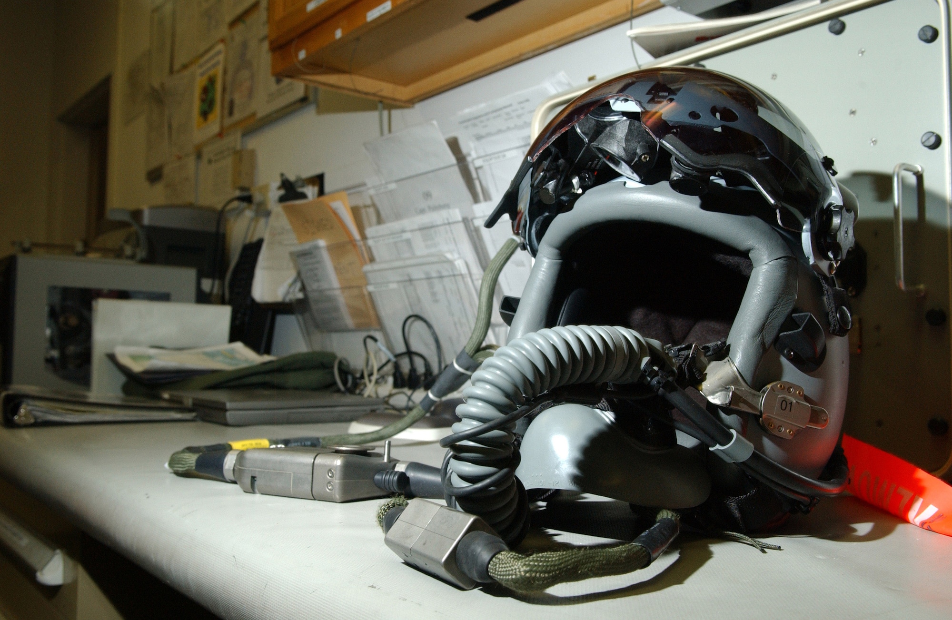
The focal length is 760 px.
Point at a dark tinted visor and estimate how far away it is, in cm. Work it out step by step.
Position in the image: (714, 130)
Opposite edges: (580, 96), (831, 179)
Apparent span = sqrt((831 - 580)^2 + (179 - 96)^2) = 264 px
Real span ≈ 20.5 cm
Depth = focal length * real span / apparent span = 760 * 20.5 / 264 = 59.0 cm
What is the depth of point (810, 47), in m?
0.841
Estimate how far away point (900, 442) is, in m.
0.780
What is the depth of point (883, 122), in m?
0.803
